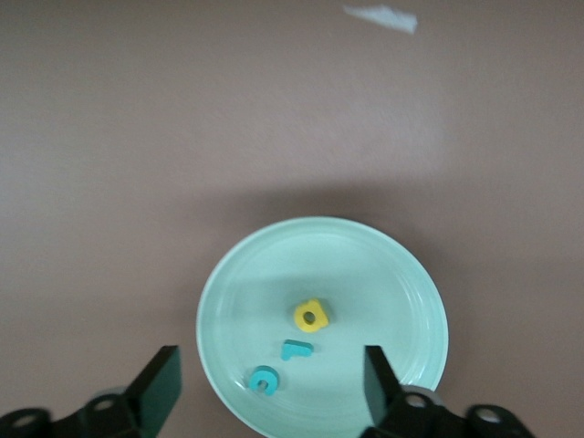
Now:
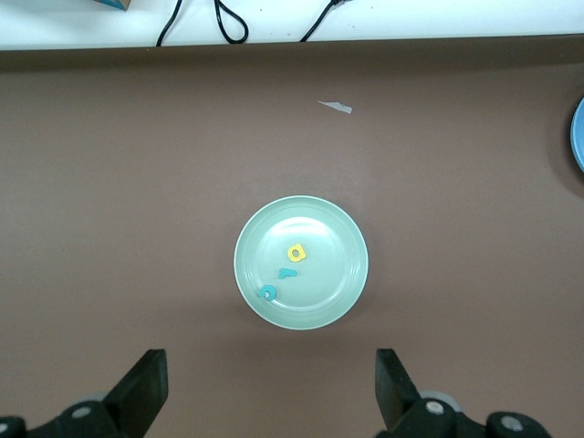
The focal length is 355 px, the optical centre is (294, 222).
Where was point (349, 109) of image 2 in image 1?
[412, 24]
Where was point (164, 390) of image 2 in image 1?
on the gripper
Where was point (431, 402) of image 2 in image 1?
on the gripper
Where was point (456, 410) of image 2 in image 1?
on the gripper
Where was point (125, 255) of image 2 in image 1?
[31, 316]
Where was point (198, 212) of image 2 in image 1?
[136, 243]
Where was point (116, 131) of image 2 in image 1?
out of view
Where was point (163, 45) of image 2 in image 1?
out of view
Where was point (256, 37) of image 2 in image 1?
out of view
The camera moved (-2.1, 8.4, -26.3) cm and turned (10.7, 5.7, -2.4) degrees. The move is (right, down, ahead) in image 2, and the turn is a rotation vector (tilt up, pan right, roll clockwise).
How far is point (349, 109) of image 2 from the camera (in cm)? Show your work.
In image 1: (412, 24)
Lens distortion: small
Corrected for the turn = (412, 24) rotated by (-10.7, -5.7, 2.4) degrees = (372, 111)
Shift in x = 372 − 349 = 23 px
Pixels from centre = 372 − 294 = 78 px
Depth = (focal length × move right − pixels from centre × move ahead) / shift = (355 × (-2.1) − 78 × (-26.3)) / 23 = (-745.5 − (-2051.4)) / 23 = 1305.9 / 23 = 56.8 cm
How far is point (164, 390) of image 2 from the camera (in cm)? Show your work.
In image 1: it moves with the camera, so can't triangulate
Depth by eye ≈ 14.9 cm
